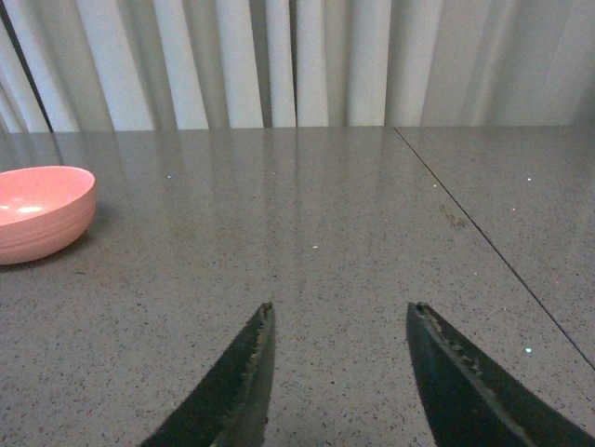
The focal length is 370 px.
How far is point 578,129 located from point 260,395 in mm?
820

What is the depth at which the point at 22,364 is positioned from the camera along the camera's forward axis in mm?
231

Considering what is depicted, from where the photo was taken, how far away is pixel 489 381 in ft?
0.225

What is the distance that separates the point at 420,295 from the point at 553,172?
347 millimetres

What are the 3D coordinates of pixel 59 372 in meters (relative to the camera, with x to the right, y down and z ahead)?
(-0.147, 0.089, 0.226)

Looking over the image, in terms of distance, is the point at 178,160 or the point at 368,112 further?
the point at 368,112

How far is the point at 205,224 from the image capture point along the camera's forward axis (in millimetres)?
380

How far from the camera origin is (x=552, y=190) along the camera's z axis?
44.4cm

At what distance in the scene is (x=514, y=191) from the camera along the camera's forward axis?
0.443 metres

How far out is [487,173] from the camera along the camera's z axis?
0.490 meters

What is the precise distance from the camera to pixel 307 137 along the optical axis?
639 millimetres

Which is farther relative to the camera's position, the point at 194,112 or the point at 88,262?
the point at 194,112

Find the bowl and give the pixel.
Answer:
(37, 212)

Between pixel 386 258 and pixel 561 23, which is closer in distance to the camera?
pixel 386 258

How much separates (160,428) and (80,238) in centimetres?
35.3

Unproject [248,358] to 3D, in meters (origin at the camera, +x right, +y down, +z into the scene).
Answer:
(-0.010, 0.027, 0.076)

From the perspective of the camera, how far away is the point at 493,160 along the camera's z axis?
0.535m

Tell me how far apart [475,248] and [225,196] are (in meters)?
0.273
